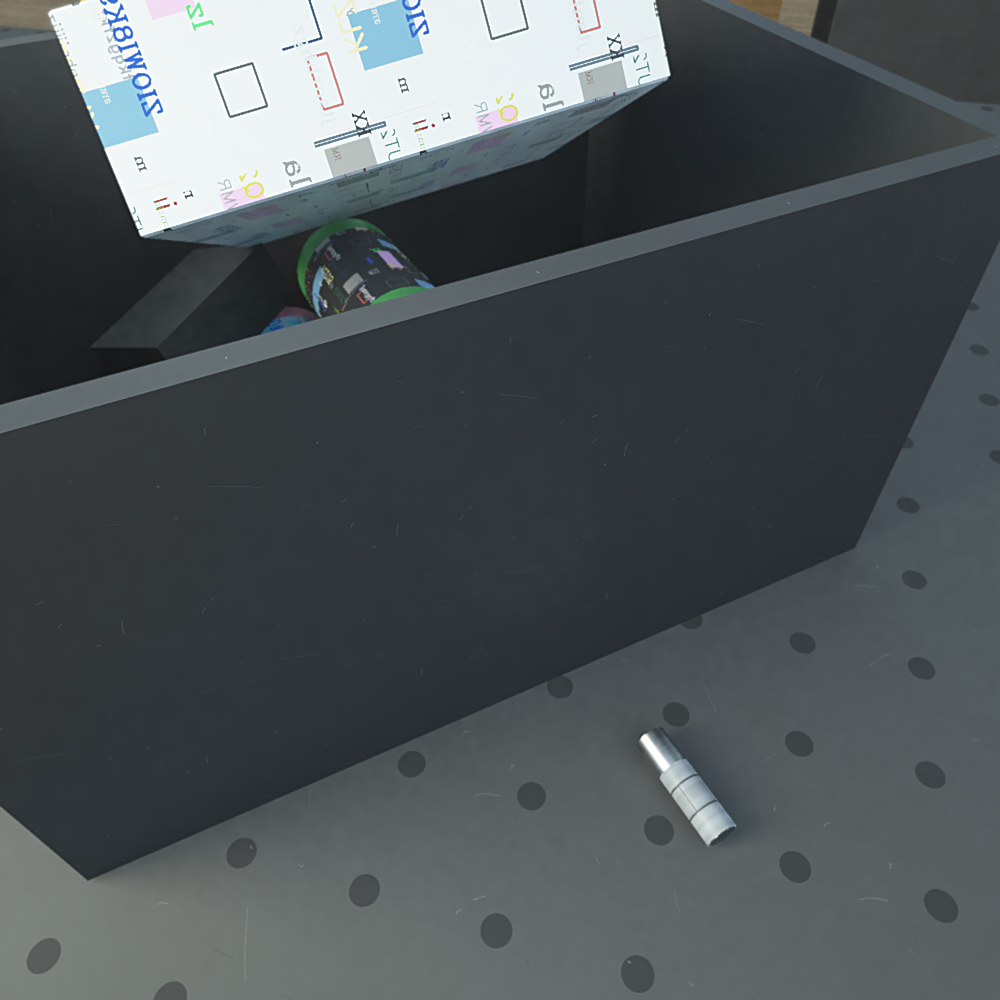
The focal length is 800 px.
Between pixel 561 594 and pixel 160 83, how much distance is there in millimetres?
229

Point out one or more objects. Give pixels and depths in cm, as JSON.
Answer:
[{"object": "block", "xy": [198, 308], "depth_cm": 39.6}, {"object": "battery", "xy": [686, 787], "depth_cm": 33.5}]

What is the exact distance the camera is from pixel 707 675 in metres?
0.387

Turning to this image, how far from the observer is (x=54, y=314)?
458 millimetres

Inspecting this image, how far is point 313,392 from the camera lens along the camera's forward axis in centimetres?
21.5

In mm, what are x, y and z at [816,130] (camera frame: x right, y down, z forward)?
(140, -163, 354)

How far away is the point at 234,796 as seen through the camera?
33.4 cm

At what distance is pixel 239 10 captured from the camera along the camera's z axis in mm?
229

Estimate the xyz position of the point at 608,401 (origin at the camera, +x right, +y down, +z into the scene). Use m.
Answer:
(0.036, -0.033, 0.270)

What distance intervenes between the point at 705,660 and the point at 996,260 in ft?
1.519

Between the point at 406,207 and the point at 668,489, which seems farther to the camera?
the point at 406,207

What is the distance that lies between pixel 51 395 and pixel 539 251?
432 mm

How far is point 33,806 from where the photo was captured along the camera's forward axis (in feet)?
0.922

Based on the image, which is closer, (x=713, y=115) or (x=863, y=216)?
(x=863, y=216)

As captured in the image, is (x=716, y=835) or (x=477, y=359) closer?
(x=477, y=359)

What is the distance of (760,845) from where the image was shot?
0.332 m

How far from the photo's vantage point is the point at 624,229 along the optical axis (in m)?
0.527

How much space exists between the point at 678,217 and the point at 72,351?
1.201 ft
